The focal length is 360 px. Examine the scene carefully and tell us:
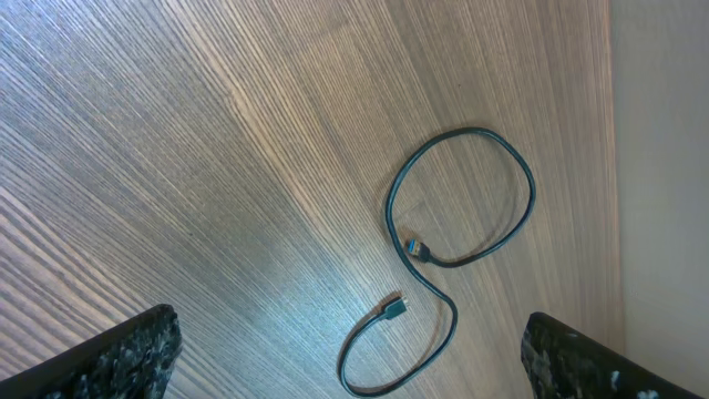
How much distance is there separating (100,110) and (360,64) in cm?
16.6

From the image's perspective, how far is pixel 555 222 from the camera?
1.474 ft

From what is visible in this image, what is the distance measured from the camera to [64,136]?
0.19 m

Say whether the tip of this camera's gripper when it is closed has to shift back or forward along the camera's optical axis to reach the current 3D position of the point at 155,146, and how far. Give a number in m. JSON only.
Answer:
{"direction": "forward", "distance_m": 0.120}

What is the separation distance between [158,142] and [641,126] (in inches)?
20.02

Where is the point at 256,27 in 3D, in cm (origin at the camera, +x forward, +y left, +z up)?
(22.1, 6.1, 10.7)

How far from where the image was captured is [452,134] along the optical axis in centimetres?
32.2

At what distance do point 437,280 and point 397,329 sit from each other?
0.214ft

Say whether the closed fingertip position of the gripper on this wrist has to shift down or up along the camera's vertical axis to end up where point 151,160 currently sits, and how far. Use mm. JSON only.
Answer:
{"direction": "up", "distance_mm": 58}

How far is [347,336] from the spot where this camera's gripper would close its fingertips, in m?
0.26

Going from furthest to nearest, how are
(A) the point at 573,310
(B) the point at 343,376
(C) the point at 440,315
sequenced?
(A) the point at 573,310 → (C) the point at 440,315 → (B) the point at 343,376

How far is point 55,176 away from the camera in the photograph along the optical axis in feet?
0.64

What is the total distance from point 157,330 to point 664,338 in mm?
815

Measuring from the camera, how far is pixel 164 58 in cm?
20.3

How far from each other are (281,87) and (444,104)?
0.474 ft

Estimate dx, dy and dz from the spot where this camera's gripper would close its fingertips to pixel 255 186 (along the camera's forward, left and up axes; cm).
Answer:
(15.7, 6.9, 4.3)

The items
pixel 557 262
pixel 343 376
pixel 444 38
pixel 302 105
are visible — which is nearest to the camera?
pixel 302 105

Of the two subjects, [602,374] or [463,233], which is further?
[463,233]

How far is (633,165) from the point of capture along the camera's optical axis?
1.525 feet

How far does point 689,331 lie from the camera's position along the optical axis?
1.848ft

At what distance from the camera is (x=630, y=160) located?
1.516ft

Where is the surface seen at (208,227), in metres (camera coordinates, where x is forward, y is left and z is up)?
(0.245, 0.100, -0.018)

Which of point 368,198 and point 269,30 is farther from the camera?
point 368,198

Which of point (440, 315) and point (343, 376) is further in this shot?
point (440, 315)

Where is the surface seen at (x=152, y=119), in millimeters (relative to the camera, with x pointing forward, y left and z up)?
(210, 119, 48)

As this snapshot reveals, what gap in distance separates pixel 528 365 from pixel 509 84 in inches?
12.06

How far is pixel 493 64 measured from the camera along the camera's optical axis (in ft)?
1.06
